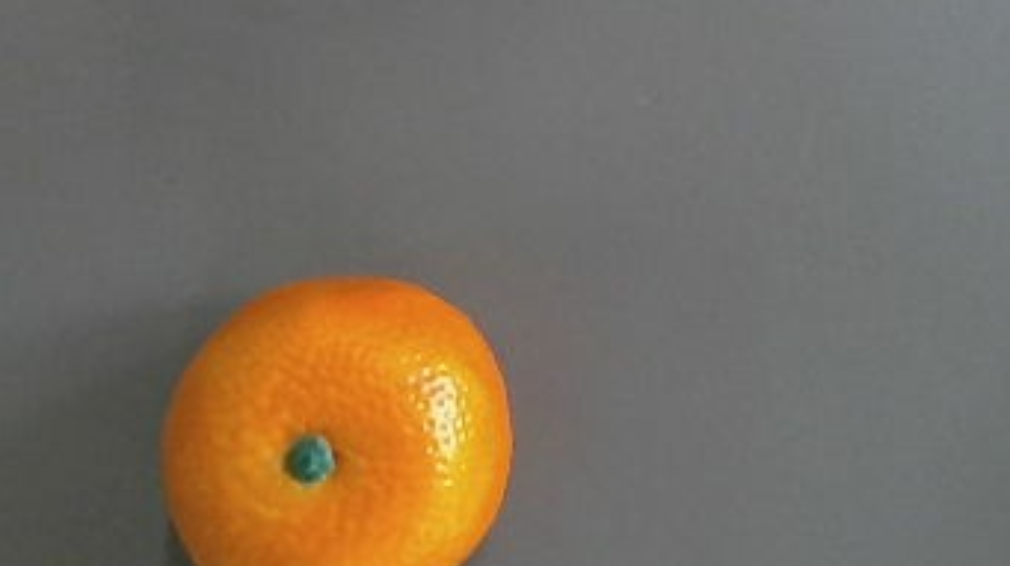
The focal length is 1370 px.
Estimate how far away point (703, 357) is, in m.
0.321
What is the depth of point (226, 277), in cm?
32.3
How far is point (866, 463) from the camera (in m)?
0.318
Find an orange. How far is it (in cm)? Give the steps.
Location: (336, 437)
Endpoints: (164, 453), (510, 453)
Size in the image = 510 − 164 = 346 px
True size ≈ 6.9 cm
Depth = focal length × true size ÷ size in the image = 1370 × 6.9 ÷ 346 = 27.3 cm
